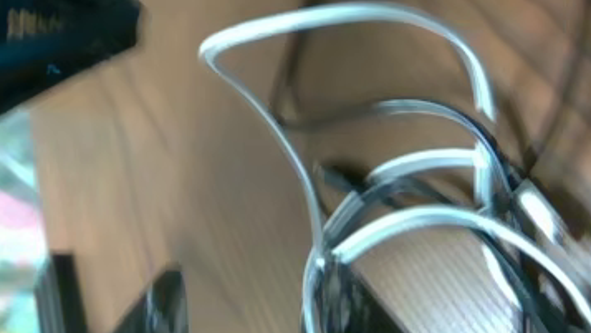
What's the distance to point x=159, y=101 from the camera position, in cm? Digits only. 42.6
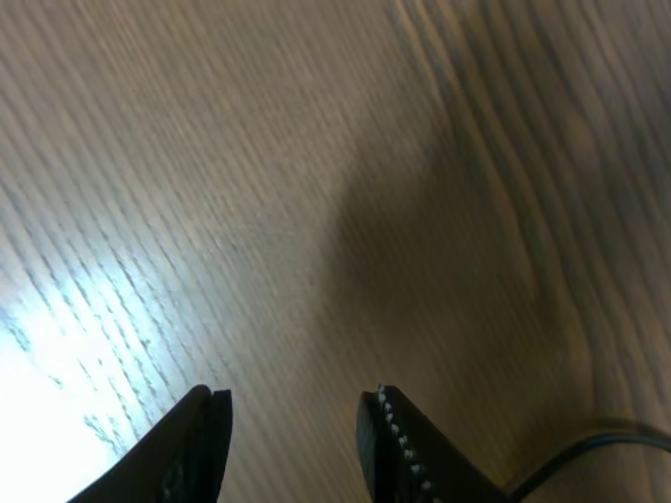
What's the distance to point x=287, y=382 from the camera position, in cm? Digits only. 18.8
